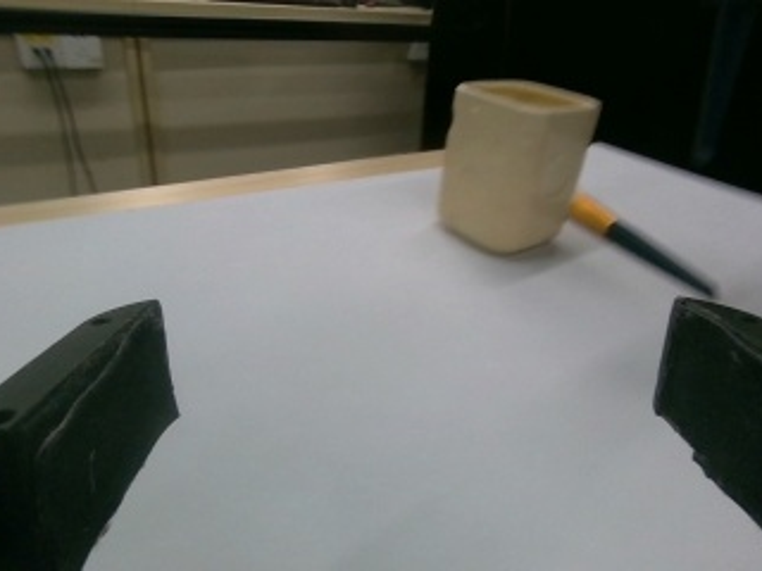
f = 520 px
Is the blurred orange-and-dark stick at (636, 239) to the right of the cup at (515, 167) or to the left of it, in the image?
right
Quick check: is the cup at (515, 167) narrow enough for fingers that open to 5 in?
yes
